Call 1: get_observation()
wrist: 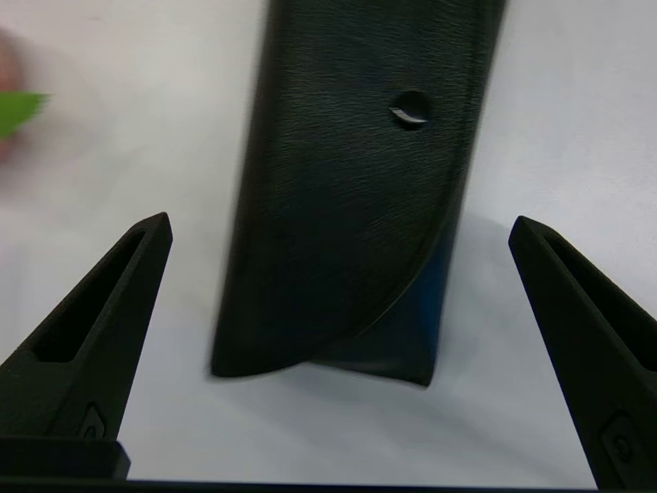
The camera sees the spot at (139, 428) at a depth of 237 millimetres.
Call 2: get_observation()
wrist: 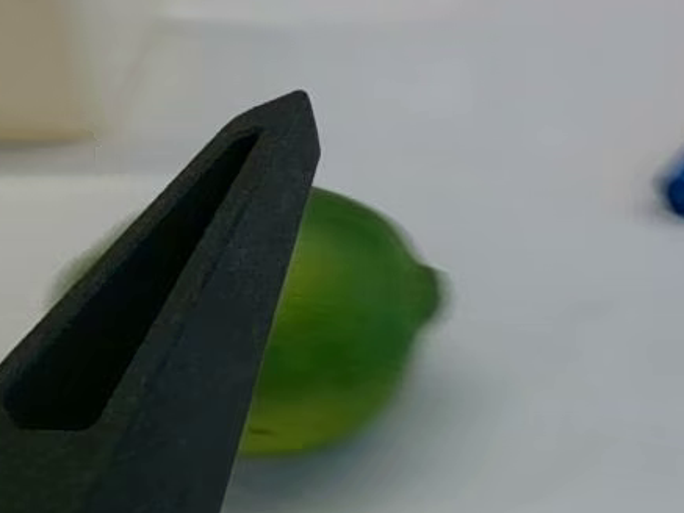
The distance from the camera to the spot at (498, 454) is 260 millimetres.
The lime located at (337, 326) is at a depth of 236 millimetres.
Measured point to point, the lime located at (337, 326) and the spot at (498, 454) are 58 millimetres apart.
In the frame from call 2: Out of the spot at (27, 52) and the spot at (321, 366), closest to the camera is the spot at (321, 366).
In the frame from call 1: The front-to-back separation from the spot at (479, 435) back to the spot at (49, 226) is 31 millimetres.
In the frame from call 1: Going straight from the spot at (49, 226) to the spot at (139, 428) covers 122 millimetres.
